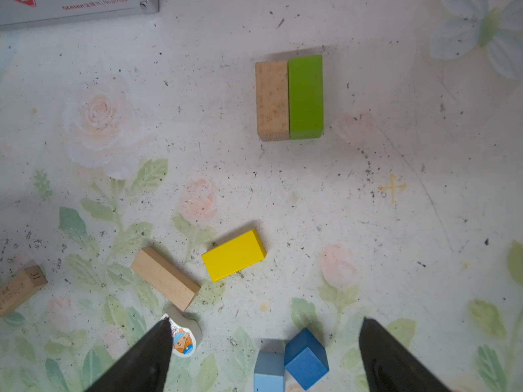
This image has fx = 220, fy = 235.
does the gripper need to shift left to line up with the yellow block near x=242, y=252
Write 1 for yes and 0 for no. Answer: 1
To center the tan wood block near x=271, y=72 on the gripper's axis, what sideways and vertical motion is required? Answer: 0.7 cm right, 9.8 cm up
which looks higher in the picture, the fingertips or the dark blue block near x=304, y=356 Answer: the fingertips
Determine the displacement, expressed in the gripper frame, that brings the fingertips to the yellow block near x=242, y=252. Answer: 2.1 cm left, 5.2 cm down, 11.8 cm forward
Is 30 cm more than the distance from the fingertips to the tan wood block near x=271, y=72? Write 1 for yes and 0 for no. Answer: 1
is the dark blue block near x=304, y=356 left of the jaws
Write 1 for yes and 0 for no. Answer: 0
